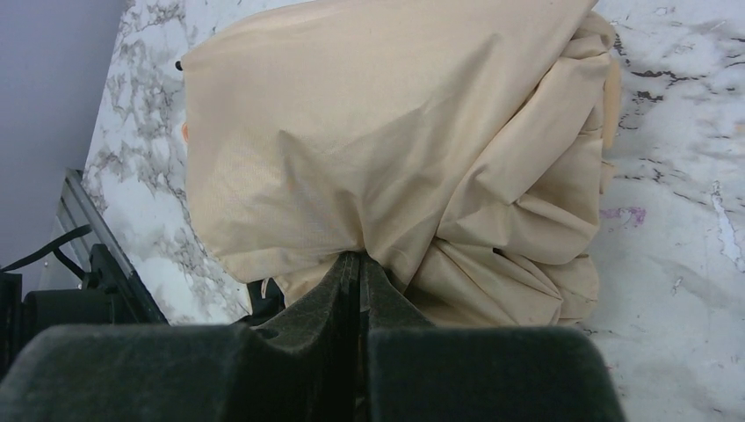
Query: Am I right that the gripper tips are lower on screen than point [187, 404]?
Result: no
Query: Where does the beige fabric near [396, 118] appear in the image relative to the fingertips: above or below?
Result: above
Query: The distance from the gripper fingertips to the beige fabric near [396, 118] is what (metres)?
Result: 0.071 m
